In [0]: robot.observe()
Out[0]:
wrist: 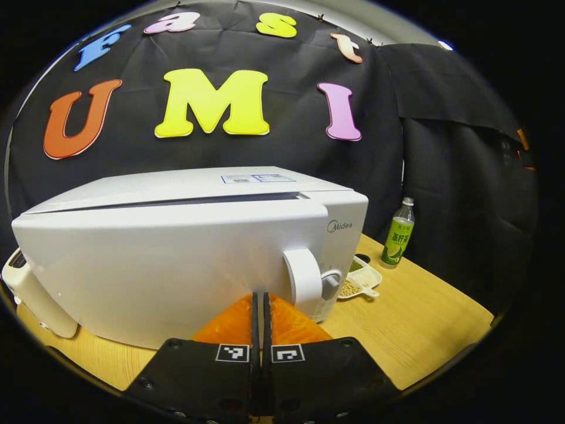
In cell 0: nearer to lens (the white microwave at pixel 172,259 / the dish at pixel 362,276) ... white microwave
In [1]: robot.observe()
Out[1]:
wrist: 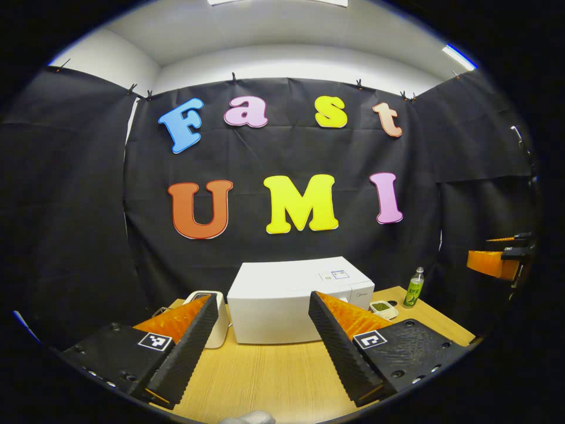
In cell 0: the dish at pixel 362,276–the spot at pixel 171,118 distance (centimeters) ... 65.9
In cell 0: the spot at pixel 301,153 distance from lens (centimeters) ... 58.8
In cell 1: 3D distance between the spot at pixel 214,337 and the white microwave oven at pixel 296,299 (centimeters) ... 27.0
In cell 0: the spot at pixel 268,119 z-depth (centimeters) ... 51.9
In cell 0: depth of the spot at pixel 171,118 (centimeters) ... 38.7
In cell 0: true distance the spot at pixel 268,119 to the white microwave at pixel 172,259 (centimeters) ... 55.3
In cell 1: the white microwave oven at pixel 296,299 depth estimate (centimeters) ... 41.4
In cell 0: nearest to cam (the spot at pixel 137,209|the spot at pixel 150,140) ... spot at pixel 137,209
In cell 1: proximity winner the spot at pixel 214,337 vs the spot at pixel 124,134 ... spot at pixel 214,337
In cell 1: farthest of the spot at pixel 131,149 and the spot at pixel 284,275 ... spot at pixel 131,149
